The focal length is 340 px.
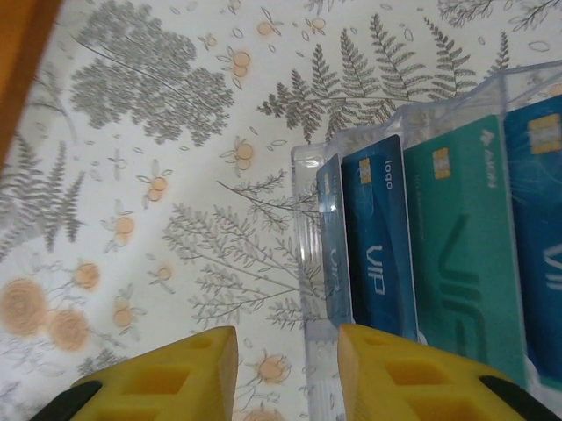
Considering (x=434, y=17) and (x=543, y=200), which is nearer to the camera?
(x=543, y=200)

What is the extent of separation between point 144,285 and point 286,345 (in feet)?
0.329

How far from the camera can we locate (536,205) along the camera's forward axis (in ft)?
0.328

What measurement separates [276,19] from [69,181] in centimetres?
17.7

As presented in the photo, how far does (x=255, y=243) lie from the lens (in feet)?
0.696

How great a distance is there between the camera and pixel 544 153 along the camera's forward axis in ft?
0.323

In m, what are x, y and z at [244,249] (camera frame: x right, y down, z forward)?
(-0.024, 0.024, 0.213)

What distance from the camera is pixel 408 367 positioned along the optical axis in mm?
72

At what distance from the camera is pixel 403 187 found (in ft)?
0.421

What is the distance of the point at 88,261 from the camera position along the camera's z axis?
233 millimetres

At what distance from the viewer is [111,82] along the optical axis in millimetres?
235

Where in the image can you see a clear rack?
(307, 263)

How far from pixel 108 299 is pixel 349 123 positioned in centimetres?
19.4

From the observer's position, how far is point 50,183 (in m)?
0.241

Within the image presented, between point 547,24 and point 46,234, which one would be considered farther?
point 46,234

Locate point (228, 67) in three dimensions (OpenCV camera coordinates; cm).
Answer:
(-3.5, -9.2, 22.0)

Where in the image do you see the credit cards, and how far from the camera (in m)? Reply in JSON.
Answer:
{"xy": [461, 253], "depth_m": 0.119}

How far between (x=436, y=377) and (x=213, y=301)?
6.60 inches

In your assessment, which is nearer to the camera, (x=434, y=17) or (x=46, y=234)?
(x=434, y=17)
